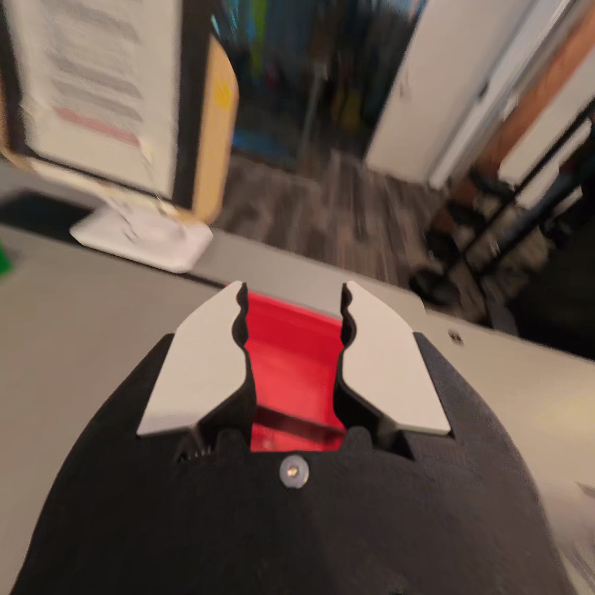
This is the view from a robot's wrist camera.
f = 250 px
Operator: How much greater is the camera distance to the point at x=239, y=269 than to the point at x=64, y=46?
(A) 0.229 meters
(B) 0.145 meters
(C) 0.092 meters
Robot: (A)
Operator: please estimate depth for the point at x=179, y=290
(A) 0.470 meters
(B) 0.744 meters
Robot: (A)
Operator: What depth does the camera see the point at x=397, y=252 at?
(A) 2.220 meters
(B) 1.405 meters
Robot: (A)
